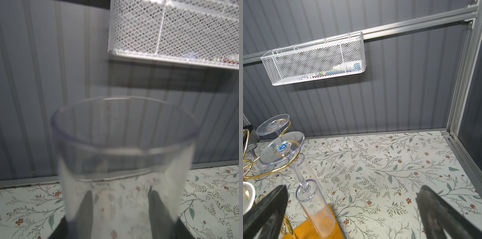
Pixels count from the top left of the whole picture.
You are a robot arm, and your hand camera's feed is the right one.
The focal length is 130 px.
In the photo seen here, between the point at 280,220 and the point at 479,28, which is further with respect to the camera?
the point at 479,28

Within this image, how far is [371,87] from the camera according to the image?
2.097ft

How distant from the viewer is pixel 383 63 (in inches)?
22.75

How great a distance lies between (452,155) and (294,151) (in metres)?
0.597

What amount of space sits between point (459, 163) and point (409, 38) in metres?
0.482

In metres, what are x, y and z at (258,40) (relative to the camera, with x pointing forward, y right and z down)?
(0.558, -0.465, -0.331)

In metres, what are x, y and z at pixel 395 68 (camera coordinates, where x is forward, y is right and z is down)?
(0.585, 0.139, -0.208)

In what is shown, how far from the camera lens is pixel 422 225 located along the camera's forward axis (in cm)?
39.8

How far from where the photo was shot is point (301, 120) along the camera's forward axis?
0.779 meters

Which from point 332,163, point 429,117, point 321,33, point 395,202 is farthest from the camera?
point 429,117

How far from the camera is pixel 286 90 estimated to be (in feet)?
2.232

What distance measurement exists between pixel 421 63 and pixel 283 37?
59.3 cm

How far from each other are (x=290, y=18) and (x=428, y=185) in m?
0.786

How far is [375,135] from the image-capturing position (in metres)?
0.731

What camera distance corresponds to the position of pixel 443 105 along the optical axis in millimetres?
664

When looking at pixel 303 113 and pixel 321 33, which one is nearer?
pixel 321 33

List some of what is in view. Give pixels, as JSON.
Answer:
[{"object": "hanging glass", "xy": [313, 206]}]

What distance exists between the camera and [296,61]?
494 mm
